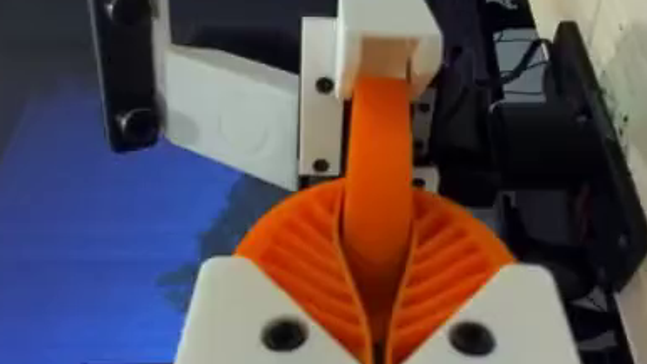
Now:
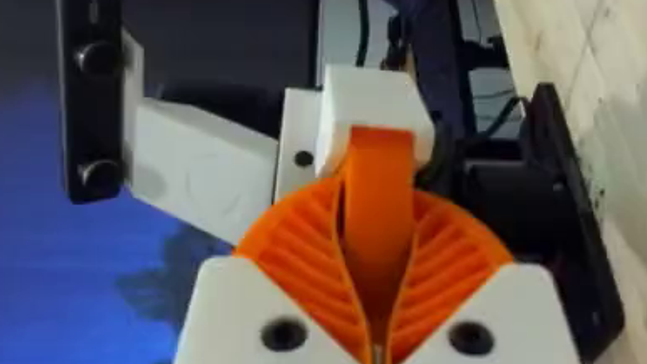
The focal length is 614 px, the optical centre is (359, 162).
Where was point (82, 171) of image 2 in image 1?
[121, 120]
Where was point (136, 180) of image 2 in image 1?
[171, 126]
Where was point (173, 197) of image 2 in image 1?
[206, 139]
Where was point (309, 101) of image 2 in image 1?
[326, 28]
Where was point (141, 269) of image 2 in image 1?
[179, 254]
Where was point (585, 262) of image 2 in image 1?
[612, 192]
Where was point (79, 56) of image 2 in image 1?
[108, 7]
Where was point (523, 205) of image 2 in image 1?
[548, 140]
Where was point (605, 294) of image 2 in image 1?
[633, 220]
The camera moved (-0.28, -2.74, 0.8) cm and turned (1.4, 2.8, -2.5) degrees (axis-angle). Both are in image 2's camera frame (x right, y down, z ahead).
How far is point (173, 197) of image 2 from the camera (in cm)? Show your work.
In image 1: (206, 139)
Lens distortion: small
With the camera's turn undone = (206, 139) rotated by (-1.4, -2.8, 2.5) degrees = (175, 146)
Disparity in y = 146 - 197 = -51 px
Pixels from centre = 146 - 162 = -16 px
Depth = (focal length * move down - pixels from centre * move ahead) / disparity = (614 * (-2.74) - (-16) * 0.8) / (-51) = (-1682.36 - (-12.8)) / (-51) = -1669.56 / (-51) = 32.7 cm
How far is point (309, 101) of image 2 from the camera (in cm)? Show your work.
In image 1: (326, 28)
Lens distortion: small
With the camera's turn undone = (326, 28) rotated by (-1.4, -2.8, 2.5) degrees = (302, 41)
Disparity in y = 41 - 101 = -60 px
Pixels from centre = 41 - 162 = -121 px
Depth = (focal length * move down - pixels from centre * move ahead) / disparity = (614 * (-2.74) - (-121) * 0.8) / (-60) = (-1682.36 - (-96.8)) / (-60) = -1585.56 / (-60) = 26.4 cm
